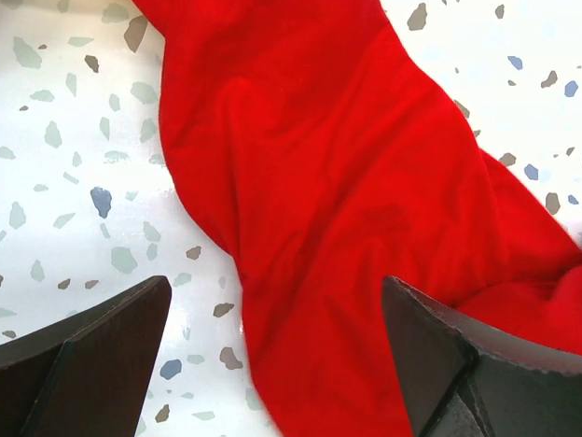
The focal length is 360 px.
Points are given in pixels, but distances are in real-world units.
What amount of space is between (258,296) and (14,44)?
8.97 inches

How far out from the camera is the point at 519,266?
11.25 inches

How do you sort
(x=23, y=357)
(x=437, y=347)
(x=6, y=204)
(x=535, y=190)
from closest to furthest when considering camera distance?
(x=23, y=357) → (x=437, y=347) → (x=6, y=204) → (x=535, y=190)

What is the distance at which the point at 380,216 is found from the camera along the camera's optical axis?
0.884 feet

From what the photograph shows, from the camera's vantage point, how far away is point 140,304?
119 mm

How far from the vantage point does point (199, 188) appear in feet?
0.802

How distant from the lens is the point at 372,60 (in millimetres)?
271

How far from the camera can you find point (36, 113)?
0.775 ft

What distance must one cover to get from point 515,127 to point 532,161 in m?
0.032

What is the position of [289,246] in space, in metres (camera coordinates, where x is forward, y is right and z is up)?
(0.256, -0.001, -0.019)

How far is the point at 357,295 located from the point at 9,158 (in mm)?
250

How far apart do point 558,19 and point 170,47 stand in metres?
0.316

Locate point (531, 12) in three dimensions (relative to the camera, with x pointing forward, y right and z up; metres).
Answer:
(0.299, 0.199, 0.171)

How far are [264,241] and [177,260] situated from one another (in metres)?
0.061

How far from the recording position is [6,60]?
9.20 inches

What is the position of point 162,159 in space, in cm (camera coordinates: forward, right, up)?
(24.9, -8.8, 4.1)

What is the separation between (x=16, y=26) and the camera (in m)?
0.235

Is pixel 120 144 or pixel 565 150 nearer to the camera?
pixel 120 144

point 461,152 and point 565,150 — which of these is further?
point 565,150

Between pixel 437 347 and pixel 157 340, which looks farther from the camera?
pixel 157 340

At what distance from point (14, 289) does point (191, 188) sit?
0.430 ft

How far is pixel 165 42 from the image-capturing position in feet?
0.787

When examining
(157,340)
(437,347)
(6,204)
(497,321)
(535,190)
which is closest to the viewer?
(437,347)
